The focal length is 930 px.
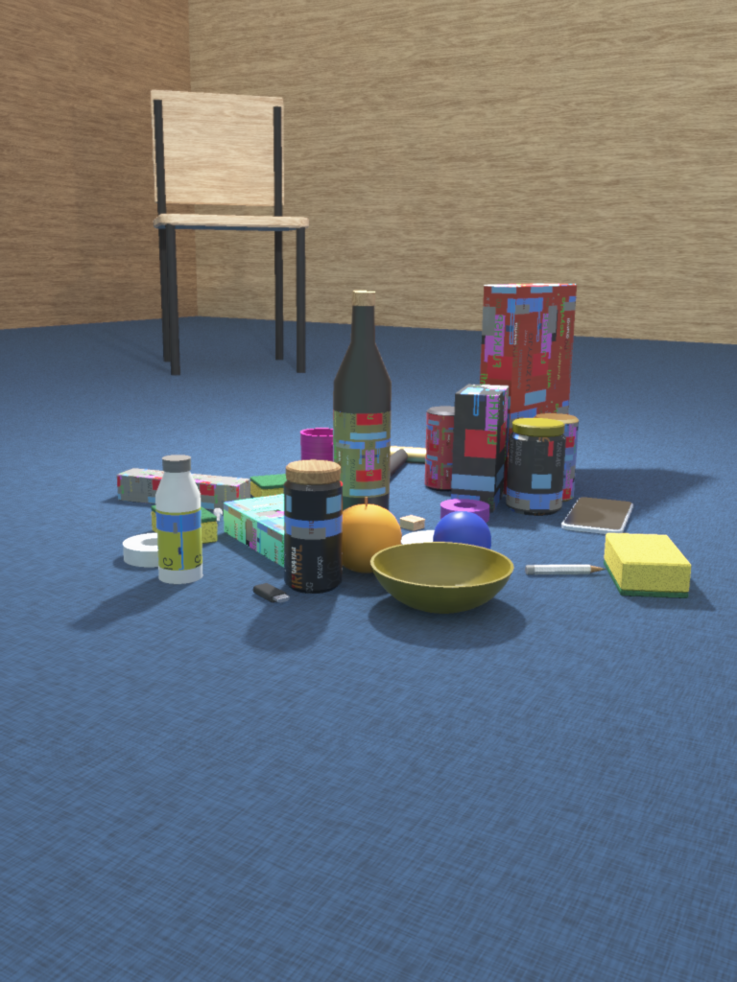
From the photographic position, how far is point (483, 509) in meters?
1.24

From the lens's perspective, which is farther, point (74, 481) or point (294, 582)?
point (74, 481)

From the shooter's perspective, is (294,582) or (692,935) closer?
(692,935)

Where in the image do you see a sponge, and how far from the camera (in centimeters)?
(647,566), 96.5 centimeters

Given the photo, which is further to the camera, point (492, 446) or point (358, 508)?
point (492, 446)

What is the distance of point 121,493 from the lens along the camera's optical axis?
52.20 inches

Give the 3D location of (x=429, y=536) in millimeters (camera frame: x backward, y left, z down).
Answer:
(-1163, -77, 57)

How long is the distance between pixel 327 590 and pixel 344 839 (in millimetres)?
426

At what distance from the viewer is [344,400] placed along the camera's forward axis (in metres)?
1.18

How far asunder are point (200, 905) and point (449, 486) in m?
0.95

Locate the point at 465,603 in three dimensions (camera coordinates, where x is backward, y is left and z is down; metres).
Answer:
(-0.890, -0.094, 0.108)

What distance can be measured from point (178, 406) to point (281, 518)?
45.44 inches

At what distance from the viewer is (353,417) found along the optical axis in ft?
3.87

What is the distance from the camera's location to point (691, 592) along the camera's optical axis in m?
0.99

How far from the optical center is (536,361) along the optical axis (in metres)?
1.40

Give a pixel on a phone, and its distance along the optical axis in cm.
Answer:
(598, 516), 125.1 cm

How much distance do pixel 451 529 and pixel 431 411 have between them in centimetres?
40.4

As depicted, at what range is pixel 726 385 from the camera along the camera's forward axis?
2.68 m

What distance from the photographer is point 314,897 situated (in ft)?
1.67
